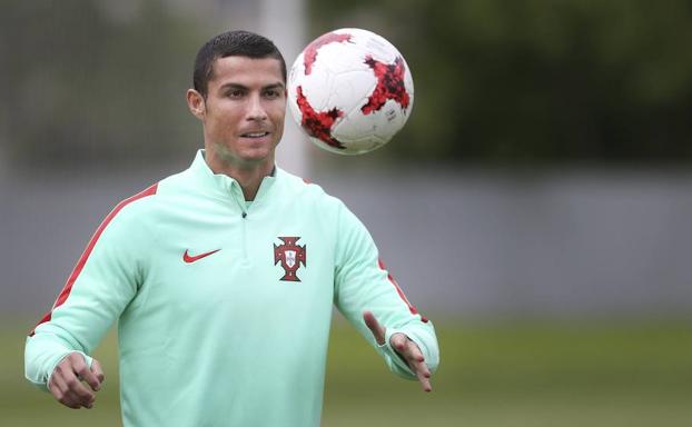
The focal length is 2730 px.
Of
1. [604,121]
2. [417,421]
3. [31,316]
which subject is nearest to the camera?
[417,421]

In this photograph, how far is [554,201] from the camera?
47250 mm

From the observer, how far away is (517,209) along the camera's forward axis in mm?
47125

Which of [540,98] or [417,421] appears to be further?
[540,98]

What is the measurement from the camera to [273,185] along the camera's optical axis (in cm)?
1025

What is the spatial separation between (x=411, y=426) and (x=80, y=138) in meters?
24.4

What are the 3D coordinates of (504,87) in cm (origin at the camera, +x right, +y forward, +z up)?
(292, 5028, 232)

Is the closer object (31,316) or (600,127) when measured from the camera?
(31,316)

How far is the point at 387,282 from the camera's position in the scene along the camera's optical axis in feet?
33.5

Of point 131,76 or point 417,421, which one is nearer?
point 417,421

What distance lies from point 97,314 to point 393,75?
2.15 metres

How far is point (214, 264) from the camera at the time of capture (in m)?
9.80

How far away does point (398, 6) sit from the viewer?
1890 inches

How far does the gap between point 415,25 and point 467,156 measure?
3053 mm

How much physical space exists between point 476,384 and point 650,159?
2034 centimetres

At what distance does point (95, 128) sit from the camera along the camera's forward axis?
1902 inches

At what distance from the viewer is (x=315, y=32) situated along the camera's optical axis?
48094 mm

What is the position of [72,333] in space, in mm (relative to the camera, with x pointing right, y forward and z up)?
(-940, 9406, -412)

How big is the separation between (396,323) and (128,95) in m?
37.2

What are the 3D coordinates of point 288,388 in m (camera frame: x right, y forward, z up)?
(-0.21, 9.79, -0.63)

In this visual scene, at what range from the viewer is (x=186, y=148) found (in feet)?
152

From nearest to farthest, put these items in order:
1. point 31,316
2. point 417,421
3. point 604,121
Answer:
point 417,421
point 31,316
point 604,121

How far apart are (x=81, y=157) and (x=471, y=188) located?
6.88 meters
